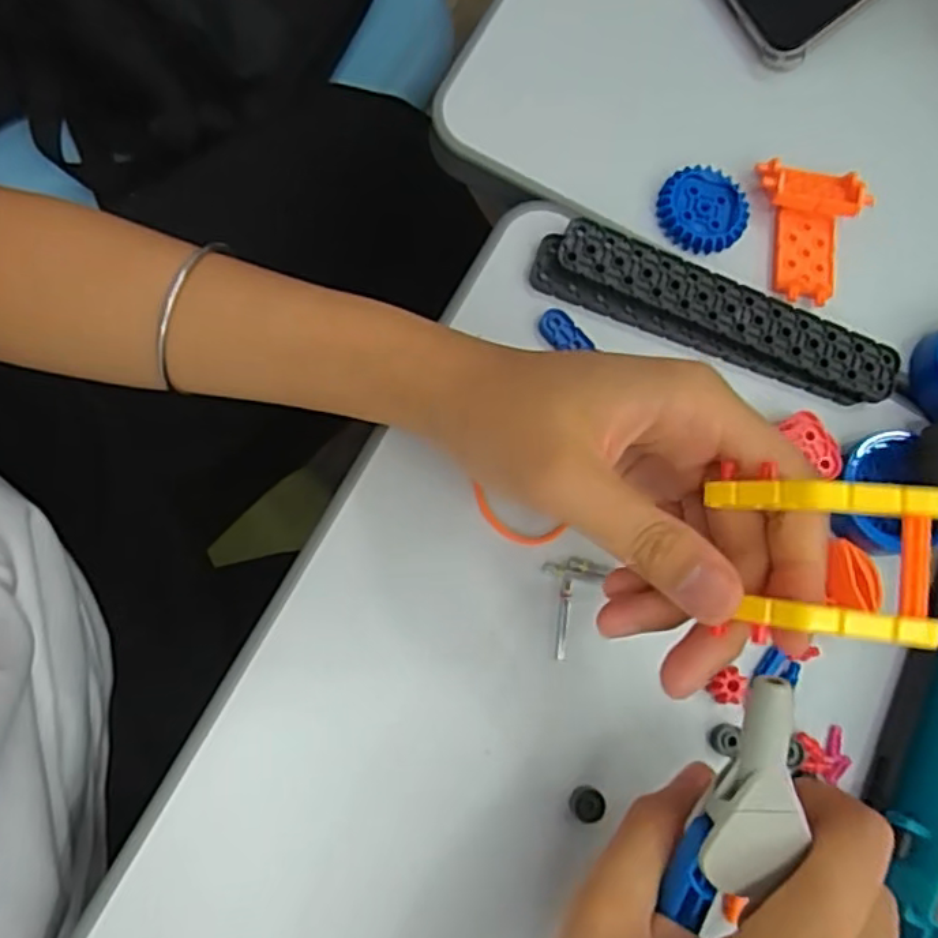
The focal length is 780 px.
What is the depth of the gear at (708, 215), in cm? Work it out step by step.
Endpoints: (655, 210), (749, 210)
Actual size ≈ 4.2 cm
Size in pixels = 749 − 655 = 94 px
Distance = focal length × actual size ÷ size in pixels = 780 × 4.2 ÷ 94 = 34.9 cm
